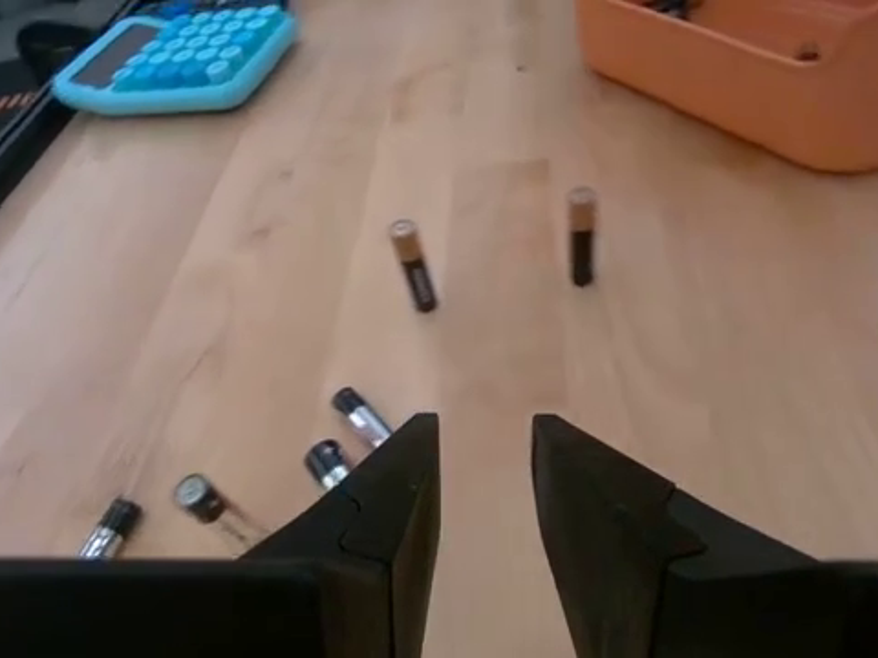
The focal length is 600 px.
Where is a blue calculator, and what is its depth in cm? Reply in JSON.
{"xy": [191, 63], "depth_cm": 39.6}
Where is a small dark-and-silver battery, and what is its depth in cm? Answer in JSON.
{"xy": [121, 514], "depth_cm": 20.8}
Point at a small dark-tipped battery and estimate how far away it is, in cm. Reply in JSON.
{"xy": [403, 231], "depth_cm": 22.0}
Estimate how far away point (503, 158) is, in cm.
30.4
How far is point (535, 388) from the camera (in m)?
0.216
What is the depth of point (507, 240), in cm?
26.6
